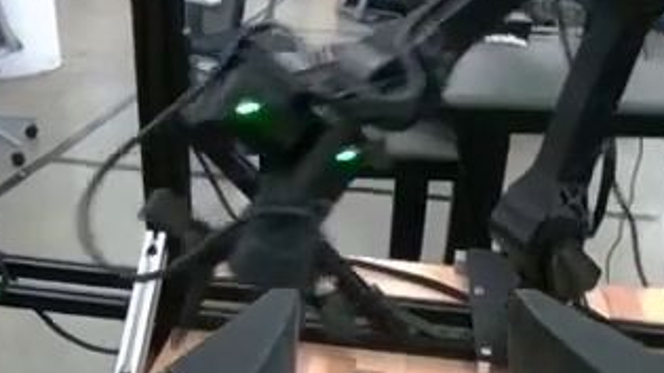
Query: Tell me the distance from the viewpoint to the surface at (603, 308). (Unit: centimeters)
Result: In camera coordinates, the surface at (603, 308) has a depth of 75.2 cm.
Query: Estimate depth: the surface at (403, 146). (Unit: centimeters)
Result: The surface at (403, 146) is at a depth of 105.5 cm.
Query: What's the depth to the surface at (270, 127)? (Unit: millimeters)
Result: In camera coordinates, the surface at (270, 127) has a depth of 477 mm.
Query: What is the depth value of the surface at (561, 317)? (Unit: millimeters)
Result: The surface at (561, 317) is at a depth of 91 mm.
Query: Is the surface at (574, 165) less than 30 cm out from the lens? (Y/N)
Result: N.
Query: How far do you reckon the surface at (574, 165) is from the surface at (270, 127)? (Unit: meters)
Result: The surface at (574, 165) and the surface at (270, 127) are 0.286 m apart.
